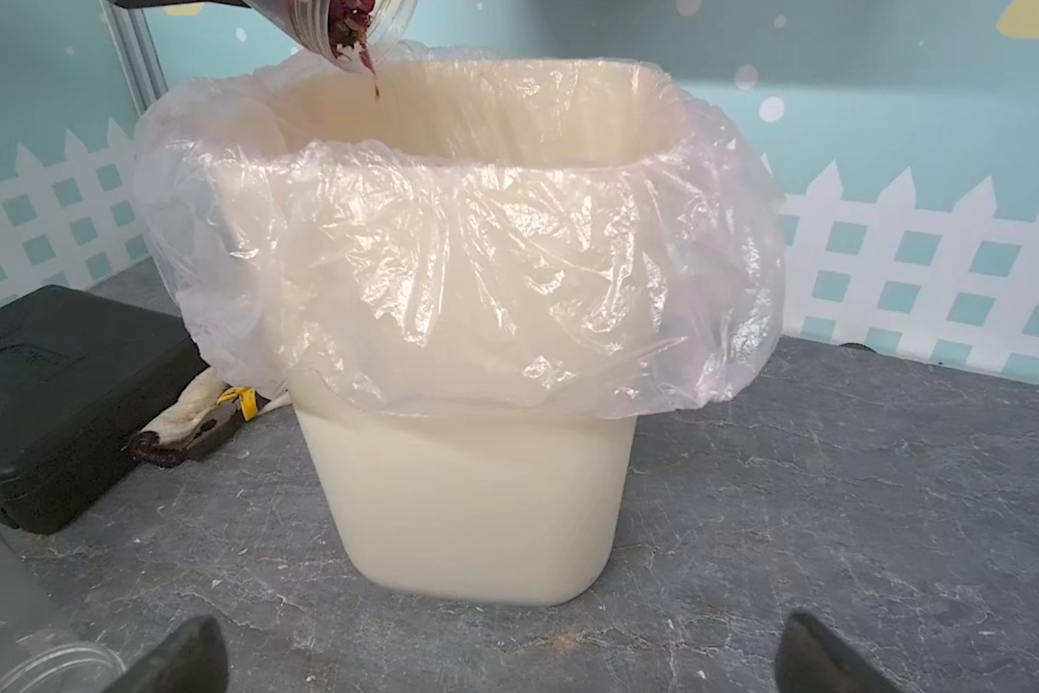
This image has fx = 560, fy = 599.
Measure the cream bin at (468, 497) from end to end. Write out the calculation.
Real size ≈ 25.6 cm
Opposite edges: (178, 302), (771, 348)
Apparent size = sqrt((771 - 178)^2 + (348 - 302)^2) = 595 px
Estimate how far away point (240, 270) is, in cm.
21.3
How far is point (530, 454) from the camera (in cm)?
26.5
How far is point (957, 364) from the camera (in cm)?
58.9
